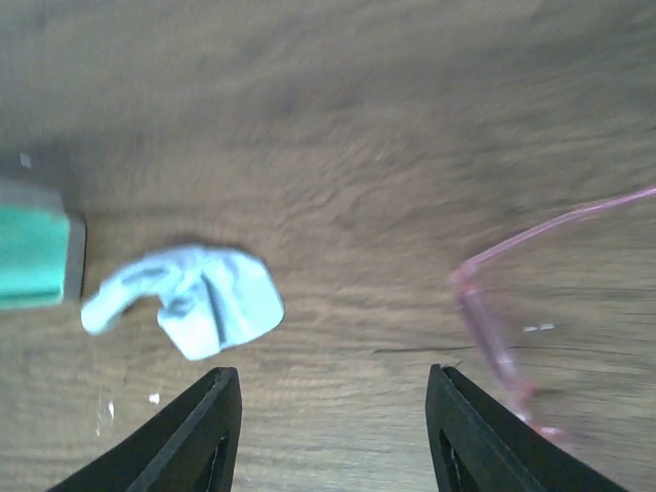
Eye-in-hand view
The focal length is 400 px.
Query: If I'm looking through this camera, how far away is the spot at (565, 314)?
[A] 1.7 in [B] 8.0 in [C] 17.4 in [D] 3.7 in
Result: B
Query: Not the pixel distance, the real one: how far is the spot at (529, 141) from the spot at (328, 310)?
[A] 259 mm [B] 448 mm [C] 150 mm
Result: C
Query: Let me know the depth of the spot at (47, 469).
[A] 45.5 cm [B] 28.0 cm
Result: B
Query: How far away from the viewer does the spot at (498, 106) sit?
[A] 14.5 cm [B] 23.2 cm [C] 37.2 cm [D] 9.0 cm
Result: B
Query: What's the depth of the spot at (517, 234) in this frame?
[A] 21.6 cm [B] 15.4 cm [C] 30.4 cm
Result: A
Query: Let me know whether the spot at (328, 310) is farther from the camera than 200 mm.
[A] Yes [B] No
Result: A
